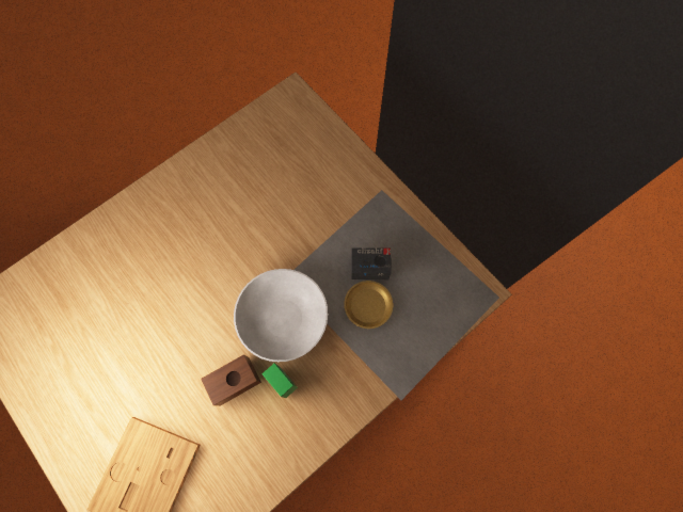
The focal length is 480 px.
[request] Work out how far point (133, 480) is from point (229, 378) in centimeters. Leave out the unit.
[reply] 24.1
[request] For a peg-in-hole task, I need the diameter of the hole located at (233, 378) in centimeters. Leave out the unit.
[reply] 2.7
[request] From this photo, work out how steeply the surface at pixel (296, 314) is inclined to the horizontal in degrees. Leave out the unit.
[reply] 0
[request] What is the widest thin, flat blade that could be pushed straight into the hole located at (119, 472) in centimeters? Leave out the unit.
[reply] 3.3
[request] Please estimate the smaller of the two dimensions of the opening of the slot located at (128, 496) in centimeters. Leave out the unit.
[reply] 1.8
